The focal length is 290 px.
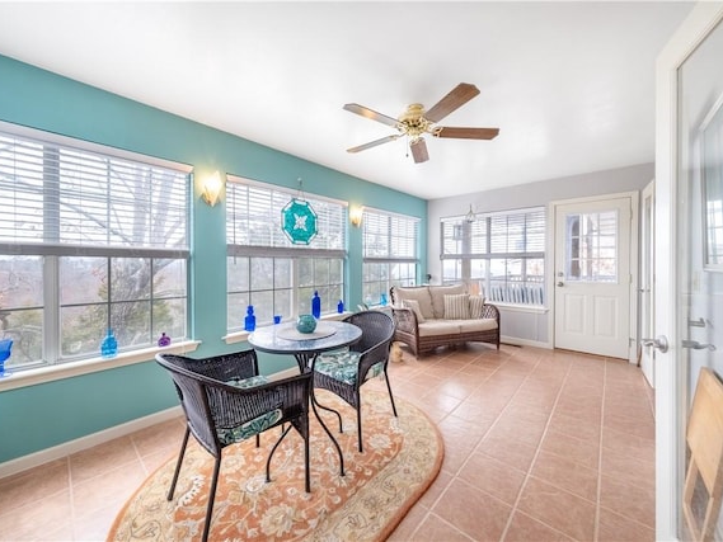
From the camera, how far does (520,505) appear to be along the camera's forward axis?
1567 mm

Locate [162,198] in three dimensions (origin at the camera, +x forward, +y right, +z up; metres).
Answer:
(2.33, -1.65, 0.60)

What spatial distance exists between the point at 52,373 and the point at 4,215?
1.02 meters

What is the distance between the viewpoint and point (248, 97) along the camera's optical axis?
211cm

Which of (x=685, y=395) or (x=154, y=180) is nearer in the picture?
(x=685, y=395)

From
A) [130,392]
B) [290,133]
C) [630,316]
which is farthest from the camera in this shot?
[630,316]

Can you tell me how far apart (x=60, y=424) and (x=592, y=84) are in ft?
13.8

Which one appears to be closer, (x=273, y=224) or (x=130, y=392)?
(x=130, y=392)

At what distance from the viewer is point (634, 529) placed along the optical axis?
4.73ft

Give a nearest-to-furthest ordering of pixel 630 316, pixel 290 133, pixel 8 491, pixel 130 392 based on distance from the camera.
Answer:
pixel 8 491 < pixel 130 392 < pixel 290 133 < pixel 630 316

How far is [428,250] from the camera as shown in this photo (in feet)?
18.3

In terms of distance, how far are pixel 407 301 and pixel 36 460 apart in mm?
3653

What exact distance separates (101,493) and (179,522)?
0.59 m

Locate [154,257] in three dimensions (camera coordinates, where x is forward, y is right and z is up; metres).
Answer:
(2.26, -1.67, 0.11)

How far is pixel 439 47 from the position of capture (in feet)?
5.45

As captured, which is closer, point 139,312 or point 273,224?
point 139,312

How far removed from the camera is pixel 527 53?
5.70 ft

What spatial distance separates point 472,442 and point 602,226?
3.59 metres

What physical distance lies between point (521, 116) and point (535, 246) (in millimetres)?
2638

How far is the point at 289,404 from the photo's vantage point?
1.57 m

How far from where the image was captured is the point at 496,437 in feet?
7.12

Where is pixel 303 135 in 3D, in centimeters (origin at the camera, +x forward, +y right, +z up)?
(276, -57, 129)

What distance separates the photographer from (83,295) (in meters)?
1.97
